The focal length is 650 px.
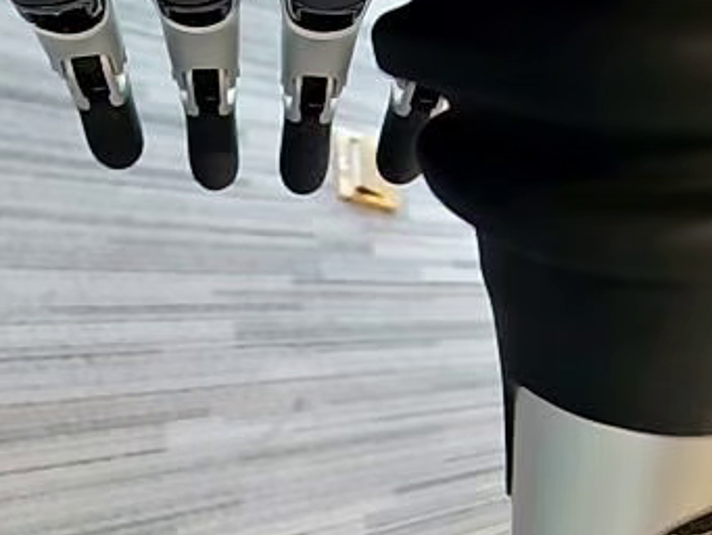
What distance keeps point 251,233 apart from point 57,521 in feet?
1.288

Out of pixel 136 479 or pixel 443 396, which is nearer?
pixel 136 479

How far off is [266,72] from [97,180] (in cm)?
30.6

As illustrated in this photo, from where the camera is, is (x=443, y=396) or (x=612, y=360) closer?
(x=612, y=360)

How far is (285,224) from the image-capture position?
32.80 inches

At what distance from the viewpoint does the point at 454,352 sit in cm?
98.3

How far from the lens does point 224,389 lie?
0.715 meters

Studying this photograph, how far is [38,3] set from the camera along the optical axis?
0.365 feet

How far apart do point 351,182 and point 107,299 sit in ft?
1.300

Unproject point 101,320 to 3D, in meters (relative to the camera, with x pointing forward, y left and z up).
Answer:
(0.639, 0.262, -0.054)

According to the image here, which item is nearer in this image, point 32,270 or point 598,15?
point 598,15

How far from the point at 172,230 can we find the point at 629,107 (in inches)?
27.90

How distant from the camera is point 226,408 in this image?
27.99 inches

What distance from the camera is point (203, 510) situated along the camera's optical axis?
661 millimetres

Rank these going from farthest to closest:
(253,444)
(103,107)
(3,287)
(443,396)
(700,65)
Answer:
(443,396)
(253,444)
(3,287)
(103,107)
(700,65)

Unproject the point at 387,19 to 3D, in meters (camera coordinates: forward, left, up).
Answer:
(0.068, -0.003, 0.025)

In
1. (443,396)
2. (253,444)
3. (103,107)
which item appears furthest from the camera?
(443,396)

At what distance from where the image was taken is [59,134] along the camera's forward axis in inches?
26.15

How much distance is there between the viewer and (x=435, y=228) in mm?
1024

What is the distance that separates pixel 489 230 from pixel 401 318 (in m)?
0.869

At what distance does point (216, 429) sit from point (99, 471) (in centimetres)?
13.7

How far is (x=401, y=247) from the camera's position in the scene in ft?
3.164

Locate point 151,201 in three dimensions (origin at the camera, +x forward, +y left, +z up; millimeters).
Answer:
(715, 231, 75)
